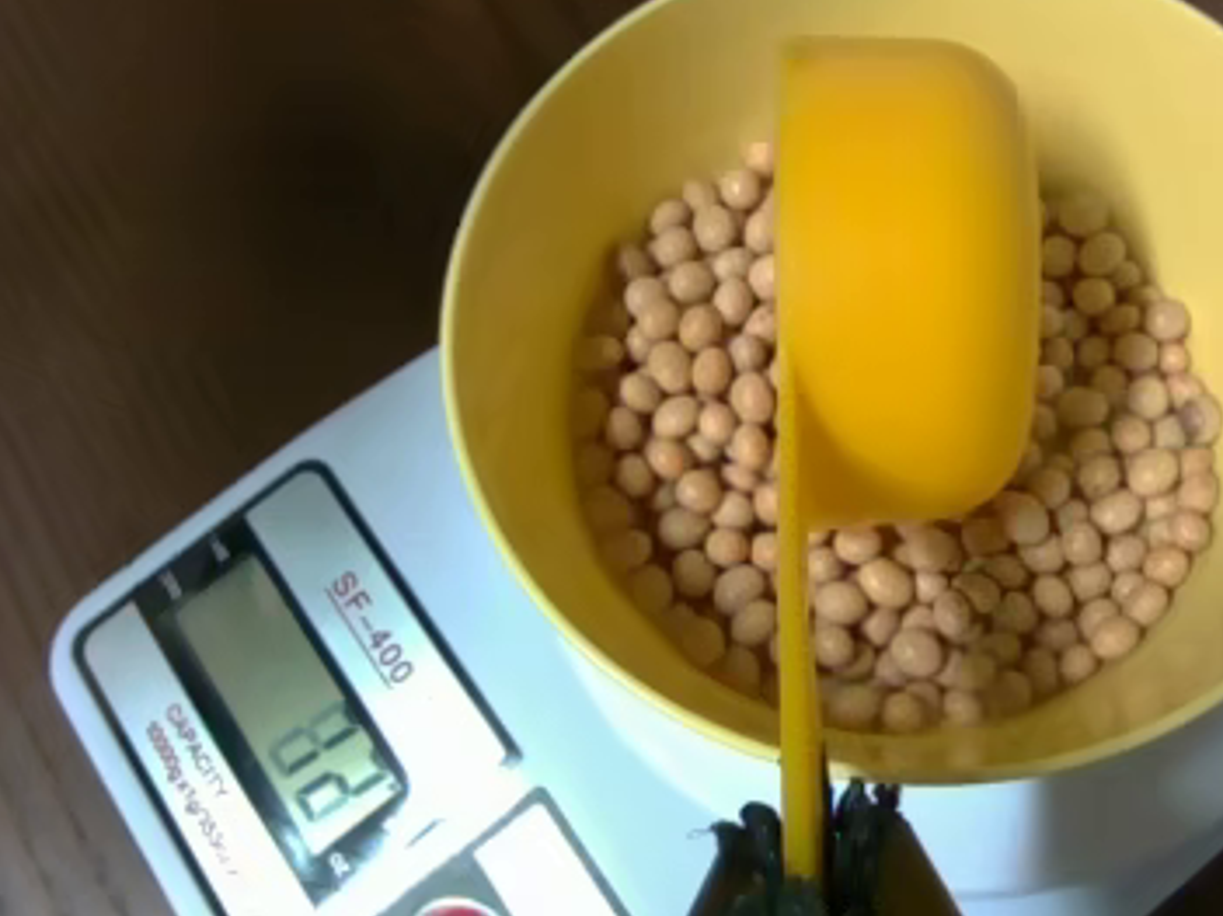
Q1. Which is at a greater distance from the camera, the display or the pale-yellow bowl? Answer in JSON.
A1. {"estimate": "display"}

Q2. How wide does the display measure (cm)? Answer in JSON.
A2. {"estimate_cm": 1.8}

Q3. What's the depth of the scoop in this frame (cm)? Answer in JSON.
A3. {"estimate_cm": 12.6}

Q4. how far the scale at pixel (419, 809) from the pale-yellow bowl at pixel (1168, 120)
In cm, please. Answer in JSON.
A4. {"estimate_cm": 15.6}

